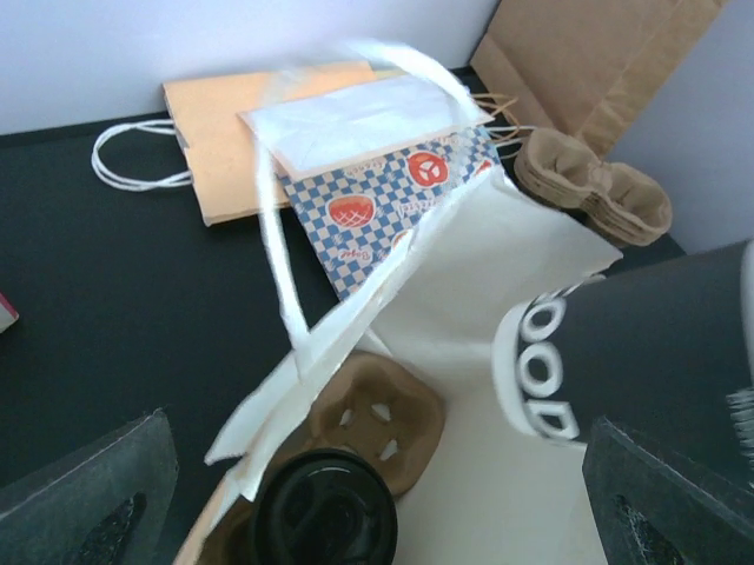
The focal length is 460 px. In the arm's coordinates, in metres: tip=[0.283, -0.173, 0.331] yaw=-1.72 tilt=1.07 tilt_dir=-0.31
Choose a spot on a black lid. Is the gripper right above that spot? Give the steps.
Black lid: pixel (325, 511)
Spot straight below the gripper: (287, 537)
Error right in the image ≈ 0.020 m
Error up in the image ≈ 0.014 m
Image right, in the arm's axes = (cos(yaw), sin(yaw)) = (cos(-1.72), sin(-1.72)) = (-0.149, -0.989)
Image up, in the arm's axes = (-sin(yaw), cos(yaw)) = (0.989, -0.149)
Move = error right * image right + error up * image up = 0.020 * (-0.149, -0.989) + 0.014 * (0.989, -0.149) = (0.011, -0.022) m
Target = tip + move = (0.283, -0.173) + (0.011, -0.022) = (0.294, -0.195) m
Distance to move = sqrt(0.011^2 + (-0.022)^2) = 0.025 m
Lined up (within 0.02 m)? 0.025 >= 0.02, so no
